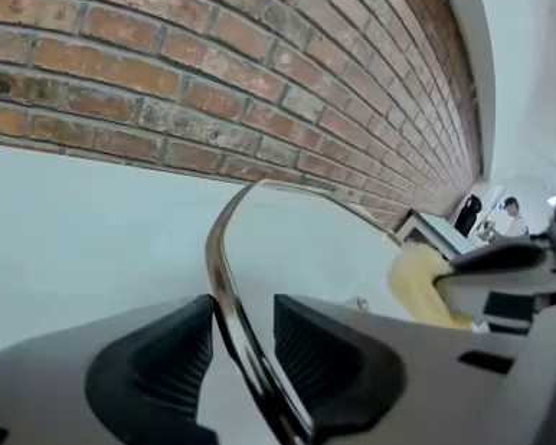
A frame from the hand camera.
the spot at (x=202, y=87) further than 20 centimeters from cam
yes

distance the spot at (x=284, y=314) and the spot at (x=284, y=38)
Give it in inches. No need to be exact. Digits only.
17

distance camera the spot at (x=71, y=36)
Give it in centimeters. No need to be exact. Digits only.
15

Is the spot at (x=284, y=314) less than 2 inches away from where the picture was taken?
no

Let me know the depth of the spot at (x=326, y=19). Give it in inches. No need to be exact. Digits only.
13

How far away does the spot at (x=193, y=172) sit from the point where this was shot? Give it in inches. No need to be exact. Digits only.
16

